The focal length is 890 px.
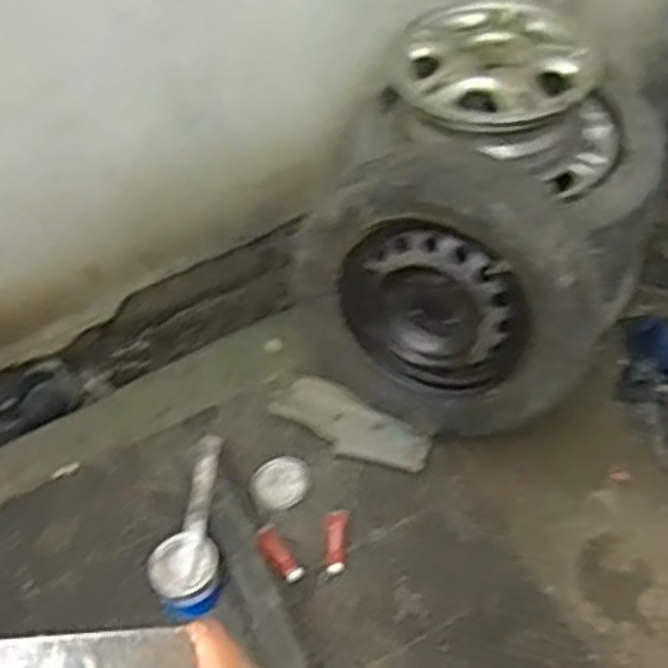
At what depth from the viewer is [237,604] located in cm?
153.6

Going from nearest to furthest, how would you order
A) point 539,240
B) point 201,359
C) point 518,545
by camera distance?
1. point 539,240
2. point 518,545
3. point 201,359

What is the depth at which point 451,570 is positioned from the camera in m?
1.602

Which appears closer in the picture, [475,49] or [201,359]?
[475,49]

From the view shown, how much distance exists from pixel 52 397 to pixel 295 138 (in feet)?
2.692

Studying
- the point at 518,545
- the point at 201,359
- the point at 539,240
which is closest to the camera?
the point at 539,240

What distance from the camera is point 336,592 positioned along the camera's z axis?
5.240ft

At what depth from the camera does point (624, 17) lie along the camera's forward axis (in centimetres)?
199.9

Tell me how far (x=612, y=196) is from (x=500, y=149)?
0.747ft

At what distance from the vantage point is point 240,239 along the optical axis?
80.82 inches

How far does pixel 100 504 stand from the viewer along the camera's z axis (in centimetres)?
172.7

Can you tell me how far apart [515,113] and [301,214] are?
2.244 ft

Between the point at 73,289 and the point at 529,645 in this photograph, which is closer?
the point at 529,645

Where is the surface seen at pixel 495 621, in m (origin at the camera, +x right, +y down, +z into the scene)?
(0.281, 0.500, 1.551)

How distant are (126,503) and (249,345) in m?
0.421

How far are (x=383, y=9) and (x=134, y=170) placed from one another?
0.593m

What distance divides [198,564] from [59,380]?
2.342ft

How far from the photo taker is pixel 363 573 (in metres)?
1.612

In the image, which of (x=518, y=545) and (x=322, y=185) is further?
(x=322, y=185)

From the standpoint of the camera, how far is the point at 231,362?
1.896m

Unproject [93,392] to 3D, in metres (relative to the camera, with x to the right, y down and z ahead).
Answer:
(-0.570, 0.138, 2.113)

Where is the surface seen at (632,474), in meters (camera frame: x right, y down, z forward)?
(0.575, 0.270, 1.715)

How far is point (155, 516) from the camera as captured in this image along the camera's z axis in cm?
170.9
